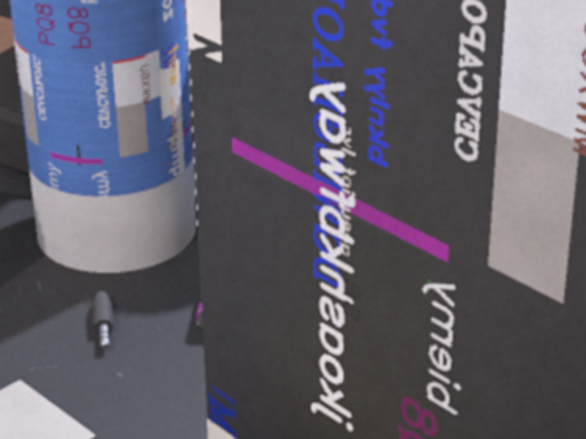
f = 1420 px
The plug at (103, 318) is at a depth of 60.2 cm.
From the lens, point (83, 39) is about 58.9 cm away.
When point (332, 195) and point (38, 232) are compared by camera distance, the farther is point (38, 232).
Seen from the camera, point (321, 100) lies at a depth of 39.1 cm.
Point (561, 333) appears at a camera distance of 35.5 cm.
Of the two, point (575, 128) and point (434, 326), the one nearest the camera is point (575, 128).
